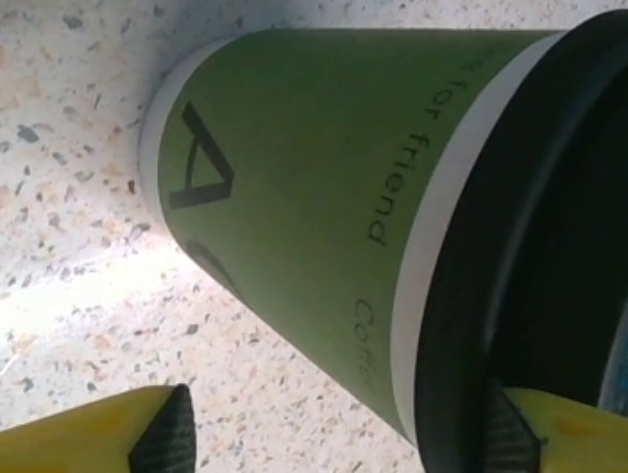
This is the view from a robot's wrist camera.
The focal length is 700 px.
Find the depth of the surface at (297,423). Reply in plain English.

I'd say 24.4 centimeters.

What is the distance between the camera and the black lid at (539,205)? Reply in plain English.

I'd say 8.8 centimeters.

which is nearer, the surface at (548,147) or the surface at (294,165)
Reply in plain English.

Looks like the surface at (548,147).

